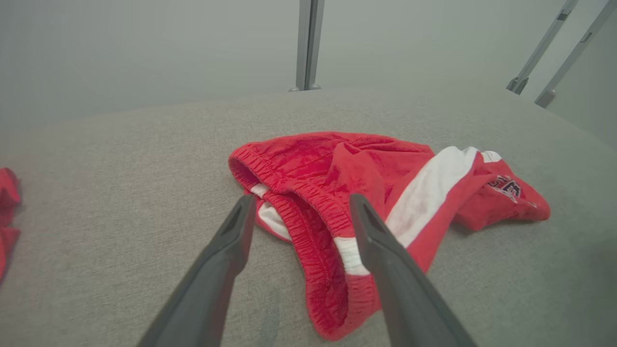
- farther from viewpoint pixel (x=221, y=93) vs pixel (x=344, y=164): pixel (x=221, y=93)
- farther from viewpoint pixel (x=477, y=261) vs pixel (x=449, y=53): pixel (x=449, y=53)
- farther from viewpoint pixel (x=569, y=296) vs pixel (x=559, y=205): pixel (x=559, y=205)
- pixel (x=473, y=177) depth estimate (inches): 7.9
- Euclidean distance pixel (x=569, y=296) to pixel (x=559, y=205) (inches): 5.0
